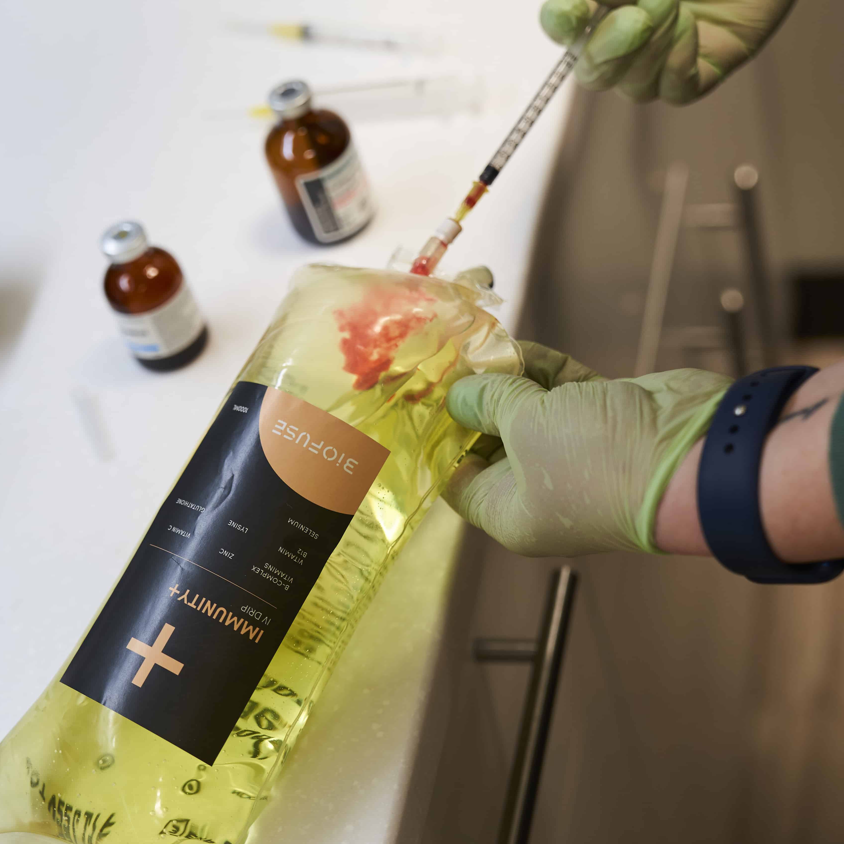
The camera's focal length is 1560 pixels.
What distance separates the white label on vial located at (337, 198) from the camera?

about 61 cm

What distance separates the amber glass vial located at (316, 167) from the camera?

about 60 cm

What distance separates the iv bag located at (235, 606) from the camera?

about 46 cm

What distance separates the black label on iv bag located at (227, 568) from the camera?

about 46 cm

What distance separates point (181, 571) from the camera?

about 46 cm

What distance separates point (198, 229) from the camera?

about 66 cm

